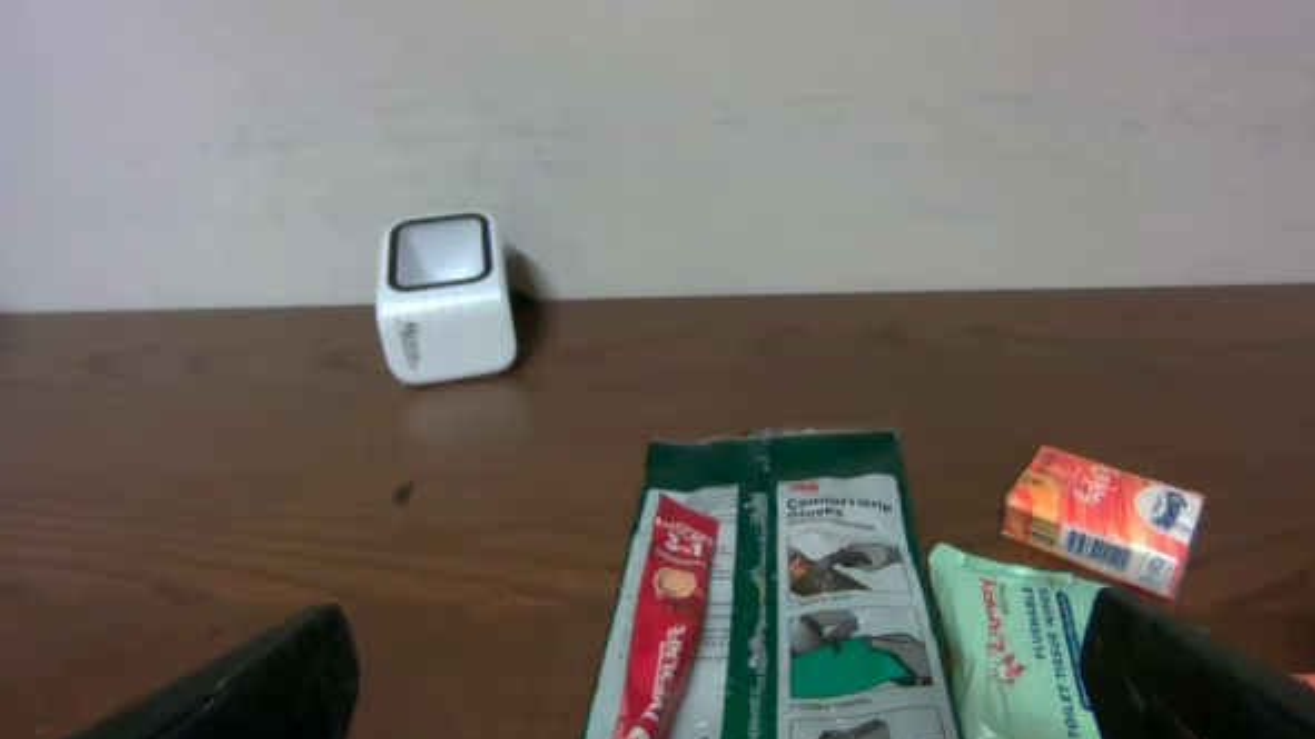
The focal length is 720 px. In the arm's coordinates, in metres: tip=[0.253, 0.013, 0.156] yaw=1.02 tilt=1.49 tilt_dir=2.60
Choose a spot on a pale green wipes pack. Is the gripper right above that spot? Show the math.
Pale green wipes pack: at (1015, 608)
Where the gripper would land: below the picture
Error right in the picture ≈ 0.108 m
Error up in the picture ≈ 0.134 m
Picture right, in the arm's axes = (cos(yaw), sin(yaw)) = (cos(1.02), sin(1.02)) = (0.523, 0.852)
Picture up, in the arm's axes = (-sin(yaw), cos(yaw)) = (-0.852, 0.523)
Move = error right × picture right + error up × picture up = 0.108 × (0.523, 0.852) + 0.134 × (-0.852, 0.523) = (-0.058, 0.162) m
Goal = tip + move = (0.253, 0.013) + (-0.058, 0.162) = (0.195, 0.175) m
Distance to move = √((-0.058)² + 0.162²) = 0.172 m
Lined up (within 0.02 m)? 0.172 ≥ 0.02, so no
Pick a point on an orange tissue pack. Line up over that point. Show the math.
Orange tissue pack: at (1109, 519)
Where the gripper would land: below the picture
Error right in the picture ≈ 0.170 m
Error up in the picture ≈ 0.190 m
Picture right, in the arm's axes = (cos(yaw), sin(yaw)) = (cos(1.02), sin(1.02)) = (0.523, 0.852)
Picture up, in the arm's axes = (-sin(yaw), cos(yaw)) = (-0.852, 0.523)
Move = error right × picture right + error up × picture up = 0.170 × (0.523, 0.852) + 0.190 × (-0.852, 0.523) = (-0.073, 0.244) m
Goal = tip + move = (0.253, 0.013) + (-0.073, 0.244) = (0.180, 0.257) m
Distance to move = √((-0.073)² + 0.244²) = 0.255 m
Already lined up (within 0.02 m)? 0.255 ≥ 0.02, so no
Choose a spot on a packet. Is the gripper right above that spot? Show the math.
Packet: at (813, 722)
Where the gripper would land: below the picture
Error right in the picture ≈ 0.026 m
Error up in the picture ≈ 0.097 m
Picture right, in the arm's axes = (cos(yaw), sin(yaw)) = (cos(1.02), sin(1.02)) = (0.523, 0.852)
Picture up, in the arm's axes = (-sin(yaw), cos(yaw)) = (-0.852, 0.523)
Move = error right × picture right + error up × picture up = 0.026 × (0.523, 0.852) + 0.097 × (-0.852, 0.523) = (-0.069, 0.073) m
Goal = tip + move = (0.253, 0.013) + (-0.069, 0.073) = (0.184, 0.086) m
Distance to move = √((-0.069)² + 0.073²) = 0.100 m
Lined up (within 0.02 m)? 0.100 ≥ 0.02, so no
